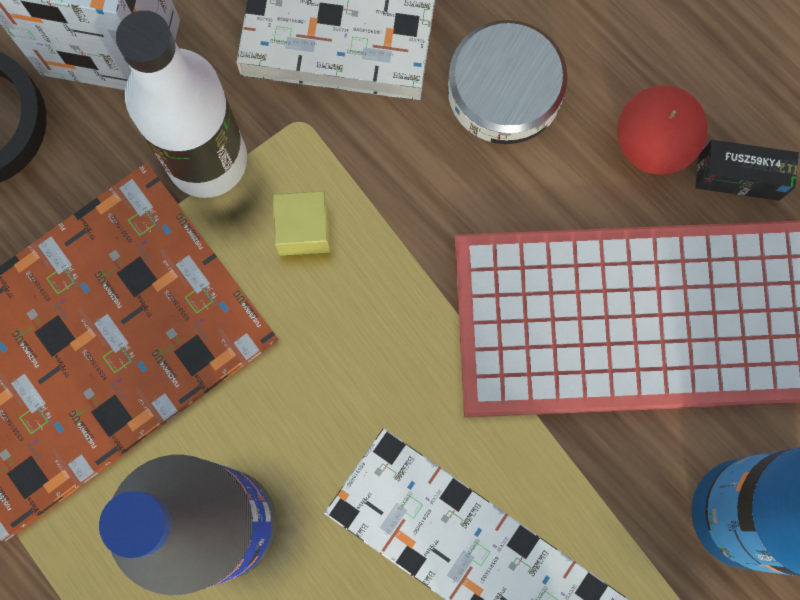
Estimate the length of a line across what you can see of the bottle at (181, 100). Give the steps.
Actual size ≈ 5.8 cm
Edges: (138, 128), (217, 78)
Size in pixels = √((217 − 138)² + (128 − 78)²) = 93 px
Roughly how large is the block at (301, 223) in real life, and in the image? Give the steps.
Actual size ≈ 4.4 cm
Edges: (299, 192), (303, 253)
Size in pixels = √((303 − 299)² + (253 − 192)²) = 61 px
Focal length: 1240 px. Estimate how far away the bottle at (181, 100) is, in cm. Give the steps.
Depth = focal length × actual size ÷ size in pixels = 1240 × 5.8 ÷ 93 = 77.3 cm
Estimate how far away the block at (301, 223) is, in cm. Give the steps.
Depth = focal length × actual size ÷ size in pixels = 1240 × 4.4 ÷ 61 = 89.4 cm
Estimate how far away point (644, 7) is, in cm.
92.9
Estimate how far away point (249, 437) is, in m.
0.87
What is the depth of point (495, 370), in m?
0.86
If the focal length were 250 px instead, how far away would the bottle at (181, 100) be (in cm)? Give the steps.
Depth = focal length × actual size ÷ size in pixels = 250 × 5.8 ÷ 93 = 15.6 cm
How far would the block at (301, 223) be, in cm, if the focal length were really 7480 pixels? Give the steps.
Depth = focal length × actual size ÷ size in pixels = 7480 × 4.4 ÷ 61 = 539.5 cm
